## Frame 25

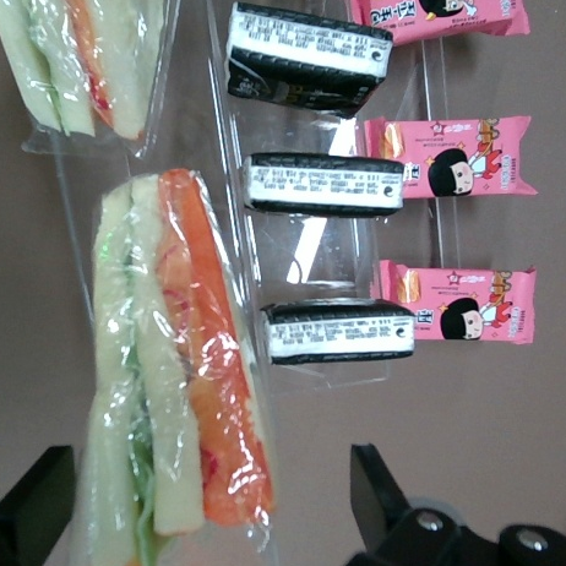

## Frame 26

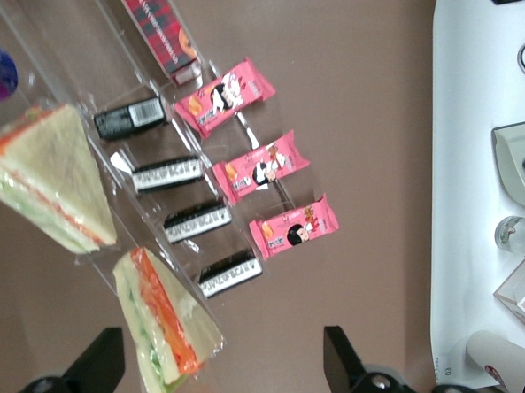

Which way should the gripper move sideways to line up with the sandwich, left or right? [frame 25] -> left
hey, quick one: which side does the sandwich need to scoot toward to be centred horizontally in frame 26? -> right
